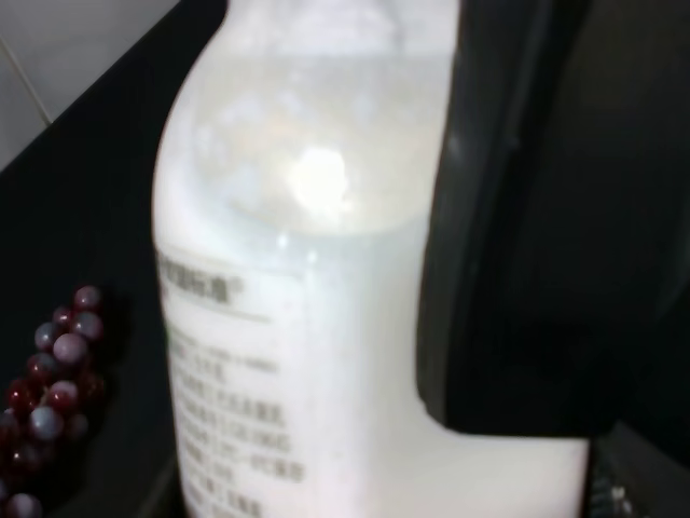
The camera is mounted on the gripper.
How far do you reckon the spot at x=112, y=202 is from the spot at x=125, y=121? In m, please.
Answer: Close to 0.085 m.
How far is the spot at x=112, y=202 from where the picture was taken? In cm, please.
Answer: Roughly 49.9 cm from the viewpoint.
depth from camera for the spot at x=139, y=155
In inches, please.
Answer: About 20.6 in from the camera.
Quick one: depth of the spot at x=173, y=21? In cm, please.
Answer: It's about 61.4 cm away.
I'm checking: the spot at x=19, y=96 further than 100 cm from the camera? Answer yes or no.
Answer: No.
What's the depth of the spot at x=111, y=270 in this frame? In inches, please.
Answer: I'd say 18.2 in.
